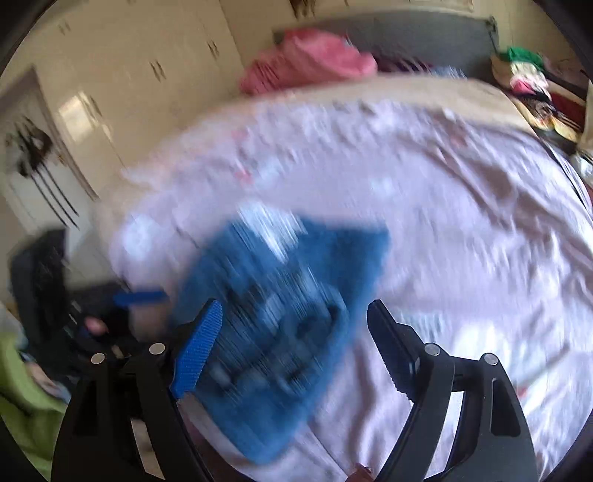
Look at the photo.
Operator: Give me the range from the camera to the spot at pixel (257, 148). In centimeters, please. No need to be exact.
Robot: ~47 cm
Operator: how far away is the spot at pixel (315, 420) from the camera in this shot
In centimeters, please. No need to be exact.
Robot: ~13 cm
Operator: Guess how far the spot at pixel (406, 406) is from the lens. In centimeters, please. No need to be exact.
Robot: ~12 cm
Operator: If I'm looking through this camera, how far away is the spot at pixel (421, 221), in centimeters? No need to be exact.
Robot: ~23 cm
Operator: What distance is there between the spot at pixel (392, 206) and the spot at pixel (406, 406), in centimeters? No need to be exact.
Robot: ~22 cm
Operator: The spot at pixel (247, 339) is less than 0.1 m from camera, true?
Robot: Nope
